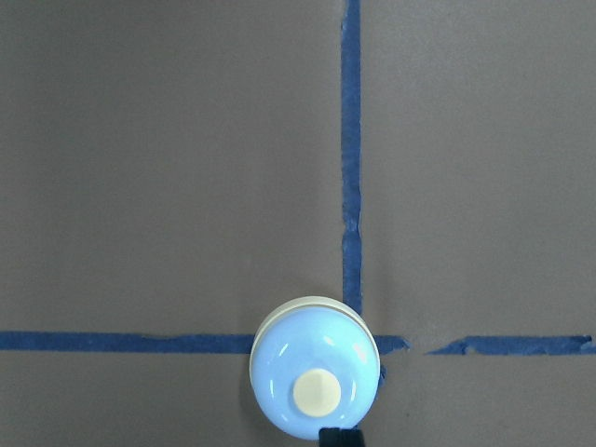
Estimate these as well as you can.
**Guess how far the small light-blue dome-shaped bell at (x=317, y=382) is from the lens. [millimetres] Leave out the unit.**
180

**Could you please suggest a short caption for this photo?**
Round object on taped grey surface

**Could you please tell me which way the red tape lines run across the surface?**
The tape is blue rather than red, and it runs both across and up the photo.

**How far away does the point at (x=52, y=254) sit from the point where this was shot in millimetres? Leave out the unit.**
222

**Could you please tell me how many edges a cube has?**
Twelve edges

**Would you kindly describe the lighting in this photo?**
Dim and fairly even

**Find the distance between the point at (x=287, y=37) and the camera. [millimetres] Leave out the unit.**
222

